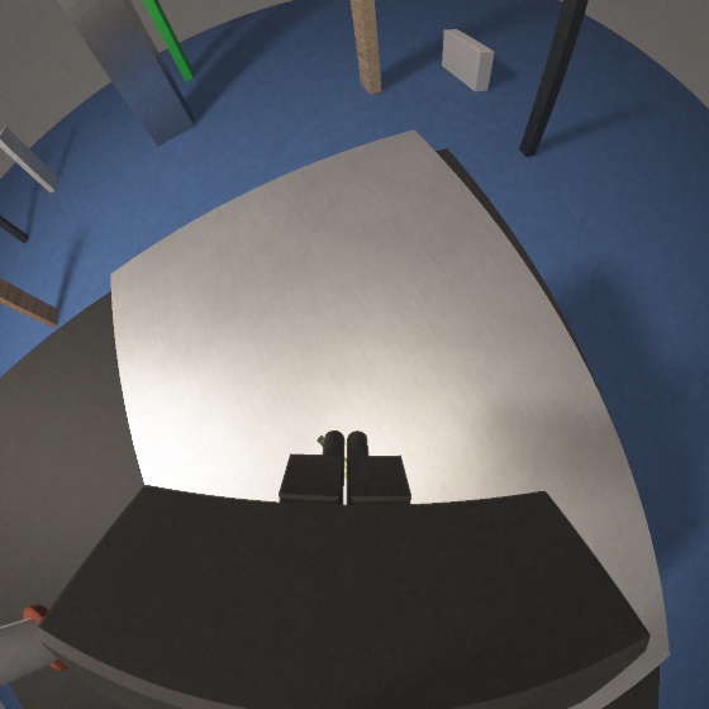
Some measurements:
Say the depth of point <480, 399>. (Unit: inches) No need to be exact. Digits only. 9
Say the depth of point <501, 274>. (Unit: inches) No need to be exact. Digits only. 10
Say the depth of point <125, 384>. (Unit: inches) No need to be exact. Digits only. 10
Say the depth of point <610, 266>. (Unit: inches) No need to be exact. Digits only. 40
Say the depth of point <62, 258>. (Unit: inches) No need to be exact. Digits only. 54
